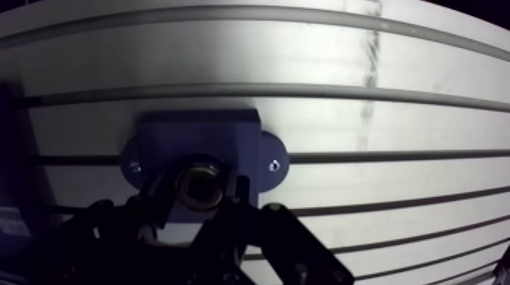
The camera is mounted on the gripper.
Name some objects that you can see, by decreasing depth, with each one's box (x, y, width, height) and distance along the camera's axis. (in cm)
round metal nut: [176, 164, 47, 48]; 17.7 cm
blue mounting block: [121, 109, 168, 113]; 17.4 cm

